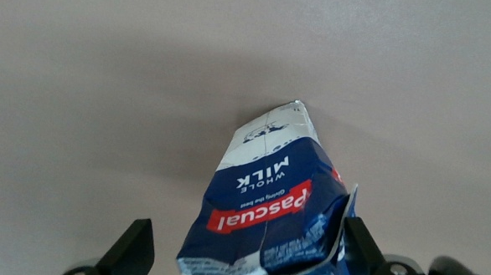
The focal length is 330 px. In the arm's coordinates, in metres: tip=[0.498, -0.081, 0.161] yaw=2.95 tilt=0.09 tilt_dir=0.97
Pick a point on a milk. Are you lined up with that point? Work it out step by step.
Milk: at (268, 187)
Going straight down, the gripper lands at: (248, 222)
Gap right in the image ≈ 0.009 m
Gap up in the image ≈ 0.011 m
Image right, in the arm's axes = (cos(yaw), sin(yaw)) = (cos(2.95), sin(2.95)) = (-0.982, 0.190)
Image up, in the arm's axes = (-sin(yaw), cos(yaw)) = (-0.190, -0.982)
Move = gap right × image right + gap up × image up = 0.009 × (-0.982, 0.190) + 0.011 × (-0.190, -0.982) = (-0.011, -0.009) m
New position = tip + move = (0.498, -0.081) + (-0.011, -0.009) = (0.487, -0.090) m
Length of the move = √((-0.011)² + (-0.009)²) = 0.014 m
Lined up (within 0.02 m)? 0.014 < 0.02, so yes
